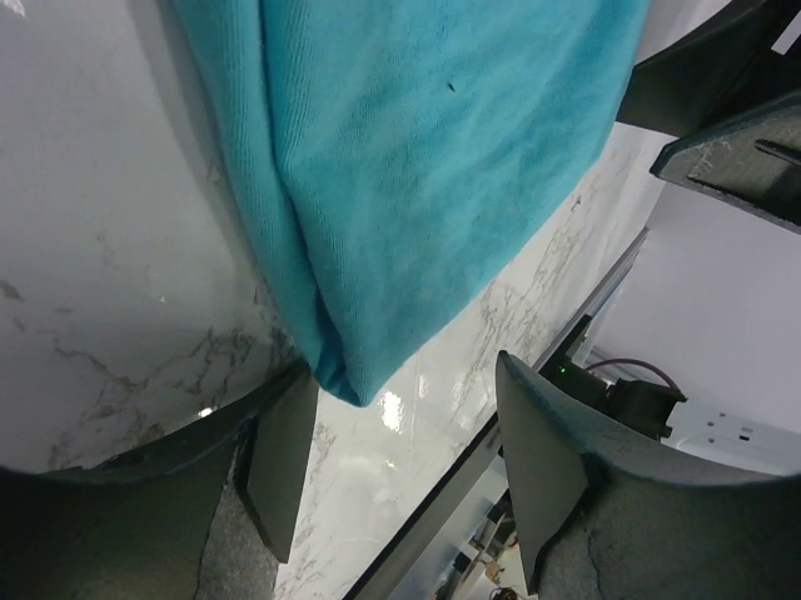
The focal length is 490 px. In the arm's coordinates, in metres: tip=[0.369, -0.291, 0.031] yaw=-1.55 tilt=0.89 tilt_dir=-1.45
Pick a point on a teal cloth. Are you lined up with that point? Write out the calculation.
Teal cloth: at (404, 138)
Spot straight below the gripper: (348, 327)
Gap right in the image: about 0.010 m
Gap up in the image: about 0.067 m
Image right, in the arm's axes = (cos(yaw), sin(yaw)) = (cos(-1.55), sin(-1.55)) = (0.021, -1.000)
Image up, in the arm's axes = (-sin(yaw), cos(yaw)) = (1.000, 0.021)
Move = gap right * image right + gap up * image up = 0.010 * (0.021, -1.000) + 0.067 * (1.000, 0.021) = (0.067, -0.009) m
New position = tip + move = (0.369, -0.291) + (0.067, -0.009) = (0.436, -0.300) m
Length of the move = sqrt(0.067^2 + (-0.009)^2) = 0.068 m
Lined up (within 0.02 m)? 0.068 >= 0.02, so no
